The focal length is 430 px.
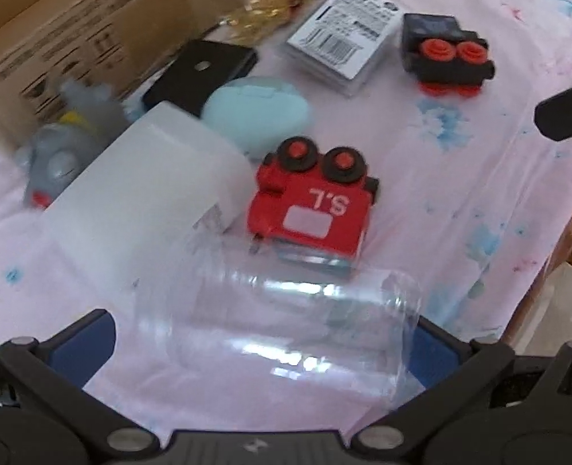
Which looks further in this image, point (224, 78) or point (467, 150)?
point (224, 78)

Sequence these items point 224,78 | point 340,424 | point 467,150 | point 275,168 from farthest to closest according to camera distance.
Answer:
1. point 224,78
2. point 467,150
3. point 275,168
4. point 340,424

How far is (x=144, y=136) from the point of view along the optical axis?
18.1 cm

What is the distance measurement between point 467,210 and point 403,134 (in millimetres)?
55

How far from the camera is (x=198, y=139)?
0.177 meters

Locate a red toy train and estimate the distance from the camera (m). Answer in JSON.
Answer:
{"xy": [311, 205], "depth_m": 0.171}

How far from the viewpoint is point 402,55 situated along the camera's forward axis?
0.789ft

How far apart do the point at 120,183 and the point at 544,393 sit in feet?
0.543

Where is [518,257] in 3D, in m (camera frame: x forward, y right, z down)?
(0.175, 0.107, 0.012)

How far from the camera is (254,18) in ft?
0.817

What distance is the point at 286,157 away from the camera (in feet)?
0.601

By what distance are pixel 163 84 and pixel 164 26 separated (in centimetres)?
4.2

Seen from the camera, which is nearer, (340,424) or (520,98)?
(340,424)

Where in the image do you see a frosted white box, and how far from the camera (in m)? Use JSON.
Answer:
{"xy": [145, 194], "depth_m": 0.166}

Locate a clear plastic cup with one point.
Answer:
(294,332)

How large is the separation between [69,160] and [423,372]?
18.2 cm

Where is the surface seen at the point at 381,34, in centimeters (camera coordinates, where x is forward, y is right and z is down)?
(24.0, 6.1, -12.1)

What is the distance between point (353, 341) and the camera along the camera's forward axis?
11.8 centimetres

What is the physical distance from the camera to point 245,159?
17.8 cm

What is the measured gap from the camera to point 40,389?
69 mm
